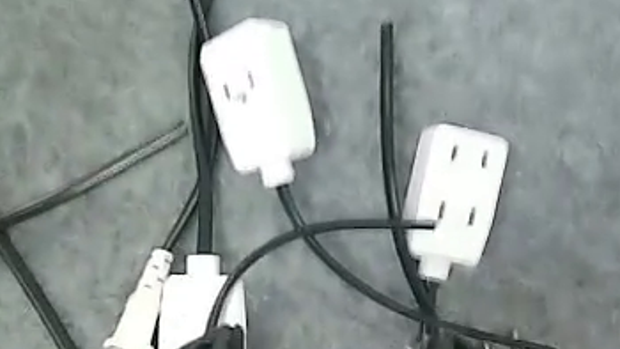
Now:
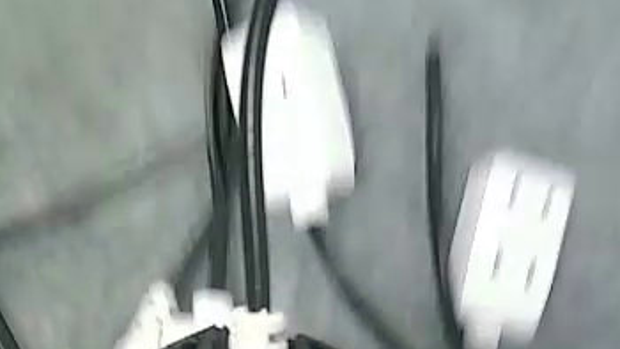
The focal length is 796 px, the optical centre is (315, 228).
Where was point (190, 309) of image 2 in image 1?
[185, 268]
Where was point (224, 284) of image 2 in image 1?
[211, 245]
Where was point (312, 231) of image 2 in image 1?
[280, 187]
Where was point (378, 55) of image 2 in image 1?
[336, 40]
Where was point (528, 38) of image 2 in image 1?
[472, 13]
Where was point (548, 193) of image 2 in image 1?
[485, 153]
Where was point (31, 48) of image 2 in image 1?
[41, 59]
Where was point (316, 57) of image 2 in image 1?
[273, 50]
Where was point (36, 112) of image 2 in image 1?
[49, 112]
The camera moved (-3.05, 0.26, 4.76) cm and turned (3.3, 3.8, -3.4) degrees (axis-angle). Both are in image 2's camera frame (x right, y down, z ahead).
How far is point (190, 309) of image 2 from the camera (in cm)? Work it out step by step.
Same point in image 1: (185, 268)
Lens distortion: small
Corrected for the turn = (185, 268) rotated by (-3.3, -3.8, 3.4) degrees = (126, 305)
Parallax in x = 126 − 190 = -64 px
Pixels from centre = 126 − 315 = -189 px
Depth = (focal length × move right − pixels from centre × move ahead) / parallax = (796 × (-3.05) − (-189) × 4.76) / (-64) = (-2427.8 − (-899.64)) / (-64) = -1528.16 / (-64) = 23.9 cm
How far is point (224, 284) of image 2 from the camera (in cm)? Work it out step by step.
Same point in image 1: (211, 245)
Lens distortion: small
Corrected for the turn = (211, 245) rotated by (-3.3, -3.8, 3.4) degrees = (154, 284)
Parallax in x = 154 − 224 = -70 px
Pixels from centre = 154 − 315 = -161 px
Depth = (focal length × move right − pixels from centre × move ahead) / parallax = (796 × (-3.05) − (-161) × 4.76) / (-70) = (-2427.8 − (-766.36)) / (-70) = -1661.44 / (-70) = 23.7 cm
